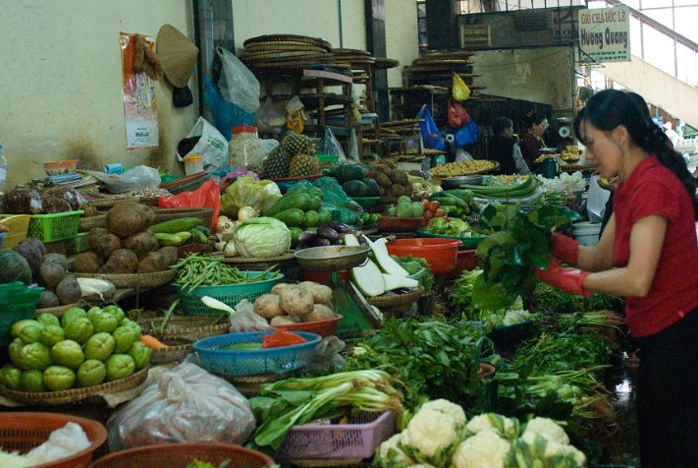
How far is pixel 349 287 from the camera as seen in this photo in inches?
207

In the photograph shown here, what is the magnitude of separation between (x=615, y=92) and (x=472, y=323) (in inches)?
99.0

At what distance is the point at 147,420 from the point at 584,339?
368 cm

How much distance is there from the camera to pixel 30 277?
4.09 m

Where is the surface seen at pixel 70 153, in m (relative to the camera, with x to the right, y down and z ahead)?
(-2.11, -0.61, 6.72)

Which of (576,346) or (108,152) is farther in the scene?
(108,152)

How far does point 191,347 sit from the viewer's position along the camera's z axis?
4392 mm

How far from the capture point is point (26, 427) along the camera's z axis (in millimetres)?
3254

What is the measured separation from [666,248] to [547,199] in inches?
290

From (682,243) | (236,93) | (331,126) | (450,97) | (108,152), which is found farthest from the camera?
(450,97)

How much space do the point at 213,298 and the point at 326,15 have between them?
303 inches

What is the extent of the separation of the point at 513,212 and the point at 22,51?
163 inches

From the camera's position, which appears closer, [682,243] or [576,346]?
[682,243]

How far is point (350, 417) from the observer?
12.1 ft

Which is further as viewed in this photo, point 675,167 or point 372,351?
point 372,351

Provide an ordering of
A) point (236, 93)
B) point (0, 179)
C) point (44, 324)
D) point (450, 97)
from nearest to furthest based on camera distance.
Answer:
point (44, 324) → point (0, 179) → point (236, 93) → point (450, 97)

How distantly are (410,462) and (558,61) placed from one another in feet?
50.1

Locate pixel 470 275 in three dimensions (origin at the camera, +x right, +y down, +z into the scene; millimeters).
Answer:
(1041, 357, 7539)

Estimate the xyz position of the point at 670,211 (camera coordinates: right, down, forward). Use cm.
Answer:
(111, -8, 305)

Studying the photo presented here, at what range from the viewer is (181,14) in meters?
8.33

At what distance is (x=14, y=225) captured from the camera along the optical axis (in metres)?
4.62

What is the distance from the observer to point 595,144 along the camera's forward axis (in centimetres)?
323

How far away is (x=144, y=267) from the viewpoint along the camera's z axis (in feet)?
16.3
